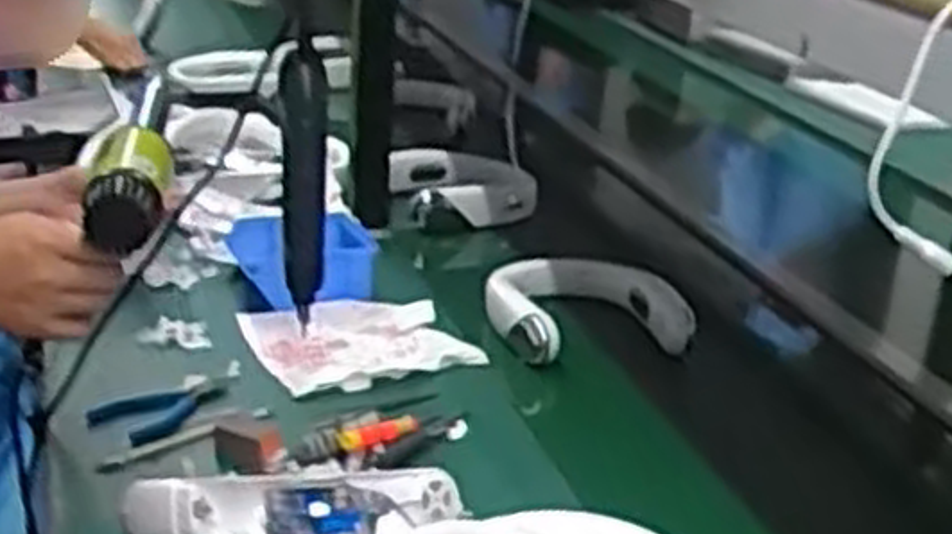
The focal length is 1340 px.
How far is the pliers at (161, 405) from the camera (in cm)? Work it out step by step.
Opposite edges: (85, 418), (227, 391)
Actual size across the line of sight ≈ 11.7 cm
Size in pixels = √((227 - 85)² + (418 - 391)²) = 145 px
Distance = focal length · actual size / size in pixels = 1340 · 11.7 / 145 = 108.1 cm
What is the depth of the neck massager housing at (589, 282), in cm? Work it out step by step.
Opposite edges: (487, 318), (689, 304)
Actual size across the line of sight ≈ 21.3 cm
Size in pixels = √((689 - 487)² + (318 - 304)²) = 202 px
Distance = focal length · actual size / size in pixels = 1340 · 21.3 / 202 = 141.3 cm
